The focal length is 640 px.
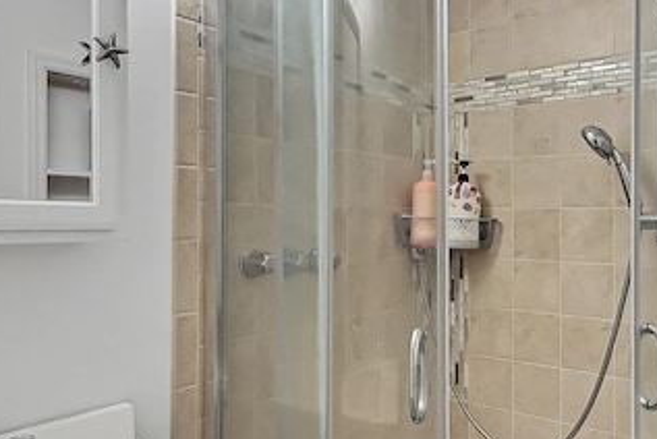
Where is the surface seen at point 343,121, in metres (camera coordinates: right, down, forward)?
(0.03, -0.19, 1.26)

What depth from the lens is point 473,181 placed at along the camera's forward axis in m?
2.06

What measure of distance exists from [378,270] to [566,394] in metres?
0.98

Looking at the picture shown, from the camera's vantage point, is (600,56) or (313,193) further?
(600,56)

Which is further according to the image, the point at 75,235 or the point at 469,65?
the point at 469,65

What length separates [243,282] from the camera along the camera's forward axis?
1.46 m

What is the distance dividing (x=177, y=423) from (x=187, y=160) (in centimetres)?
57

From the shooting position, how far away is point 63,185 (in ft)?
3.87

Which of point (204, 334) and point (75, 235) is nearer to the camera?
point (75, 235)

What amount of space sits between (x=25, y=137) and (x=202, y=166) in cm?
42

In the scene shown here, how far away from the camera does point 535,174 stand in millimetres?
1928

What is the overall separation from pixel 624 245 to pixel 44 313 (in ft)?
4.70

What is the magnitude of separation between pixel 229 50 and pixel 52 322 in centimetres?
67

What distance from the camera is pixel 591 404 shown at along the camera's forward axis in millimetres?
1796

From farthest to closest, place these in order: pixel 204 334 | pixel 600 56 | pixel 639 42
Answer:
pixel 600 56 > pixel 204 334 > pixel 639 42

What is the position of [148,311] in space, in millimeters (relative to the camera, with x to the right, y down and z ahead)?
(-364, 193, 1407)

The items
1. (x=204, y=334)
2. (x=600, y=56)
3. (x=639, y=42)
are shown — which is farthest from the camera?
(x=600, y=56)

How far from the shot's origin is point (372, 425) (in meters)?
1.24

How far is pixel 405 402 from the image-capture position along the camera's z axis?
3.98 ft

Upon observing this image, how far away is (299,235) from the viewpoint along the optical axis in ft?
4.35

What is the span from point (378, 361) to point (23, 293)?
0.64 metres

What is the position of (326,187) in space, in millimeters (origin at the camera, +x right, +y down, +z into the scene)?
(2, -63, 1273)

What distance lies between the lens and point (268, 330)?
1.40m
